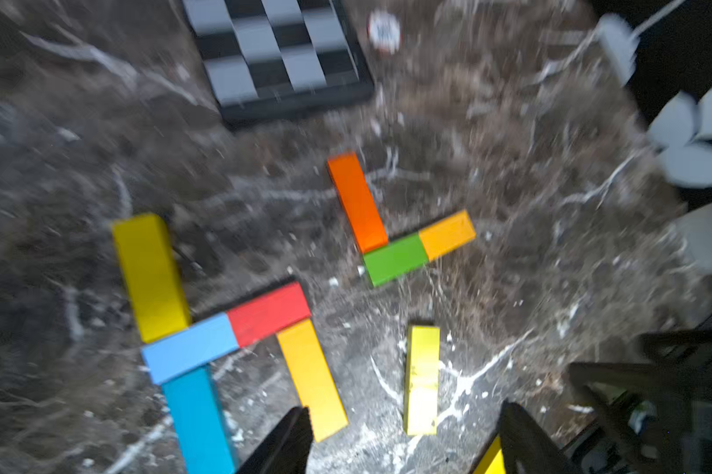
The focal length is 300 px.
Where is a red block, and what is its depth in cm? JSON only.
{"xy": [267, 314], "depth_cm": 24.9}
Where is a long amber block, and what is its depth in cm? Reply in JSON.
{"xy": [312, 378], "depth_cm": 25.0}
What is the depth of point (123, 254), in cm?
22.8
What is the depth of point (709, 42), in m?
0.401
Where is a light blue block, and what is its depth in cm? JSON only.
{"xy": [189, 346], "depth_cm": 23.0}
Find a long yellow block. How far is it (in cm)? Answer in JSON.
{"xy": [150, 279], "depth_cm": 23.0}
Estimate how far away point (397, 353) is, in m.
0.289
